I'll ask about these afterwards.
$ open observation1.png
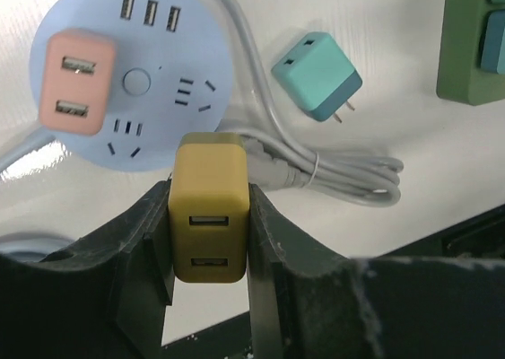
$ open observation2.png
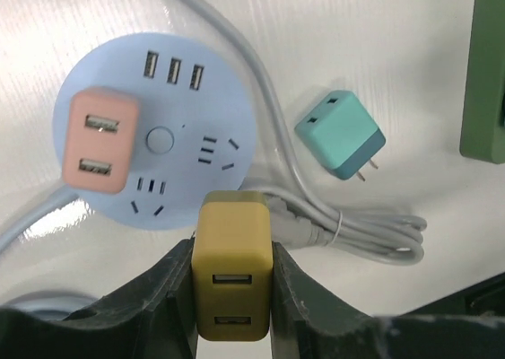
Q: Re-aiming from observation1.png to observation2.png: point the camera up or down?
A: up
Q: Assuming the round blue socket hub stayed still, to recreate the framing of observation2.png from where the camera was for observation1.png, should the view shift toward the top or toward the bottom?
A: toward the top
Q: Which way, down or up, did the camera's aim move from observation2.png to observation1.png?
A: down
